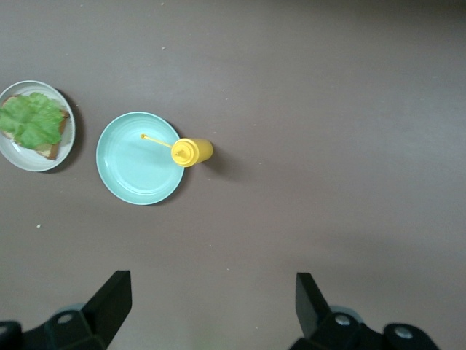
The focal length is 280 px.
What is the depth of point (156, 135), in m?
0.61
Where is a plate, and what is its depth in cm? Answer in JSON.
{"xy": [138, 170], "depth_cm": 62.2}
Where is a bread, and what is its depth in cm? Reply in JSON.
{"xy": [49, 151], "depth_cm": 62.3}
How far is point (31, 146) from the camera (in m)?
0.61
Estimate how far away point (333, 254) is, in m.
0.60
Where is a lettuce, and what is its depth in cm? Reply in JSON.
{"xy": [33, 117], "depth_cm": 60.9}
